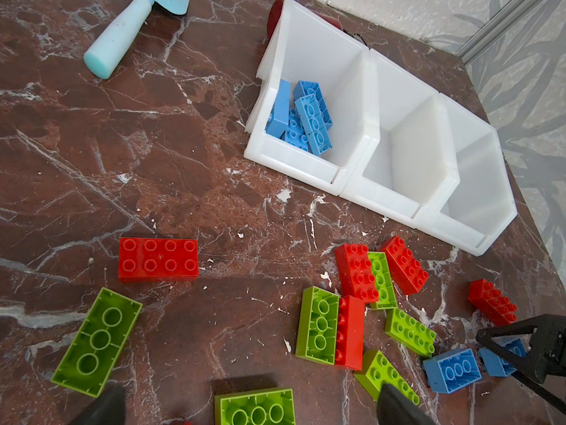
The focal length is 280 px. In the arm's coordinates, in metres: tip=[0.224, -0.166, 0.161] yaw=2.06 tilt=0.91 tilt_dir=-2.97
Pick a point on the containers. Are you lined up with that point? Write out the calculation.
Containers: at (293, 168)
Going straight down, the gripper lands at: (176, 381)
Offset right in the picture ≈ 0.099 m
Offset up in the picture ≈ 0.197 m
Picture right, in the arm's axes = (cos(yaw), sin(yaw)) = (cos(2.06), sin(2.06)) = (-0.470, 0.883)
Picture up, in the arm's axes = (-sin(yaw), cos(yaw)) = (-0.883, -0.470)
Move = offset right · picture right + offset up · picture up = 0.099 · (-0.470, 0.883) + 0.197 · (-0.883, -0.470) = (-0.220, -0.005) m
Target = tip + move = (0.224, -0.166) + (-0.220, -0.005) = (0.004, -0.171) m
Distance to move = √((-0.220)² + (-0.005)²) = 0.220 m
Lined up (within 0.02 m)? 0.220 ≥ 0.02, so no
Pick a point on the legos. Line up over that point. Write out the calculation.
Legos: at (159, 257)
Going straight down, the gripper lands at: (176, 381)
Offset right in the picture ≈ -0.027 m
Offset up in the picture ≈ 0.090 m
Picture right, in the arm's axes = (cos(yaw), sin(yaw)) = (cos(2.06), sin(2.06)) = (-0.470, 0.883)
Picture up, in the arm's axes = (-sin(yaw), cos(yaw)) = (-0.883, -0.470)
Move = offset right · picture right + offset up · picture up = -0.027 · (-0.470, 0.883) + 0.090 · (-0.883, -0.470) = (-0.067, -0.066) m
Target = tip + move = (0.224, -0.166) + (-0.067, -0.066) = (0.157, -0.232) m
Distance to move = √((-0.067)² + (-0.066)²) = 0.094 m
Lined up already (within 0.02 m)? 0.094 ≥ 0.02, so no
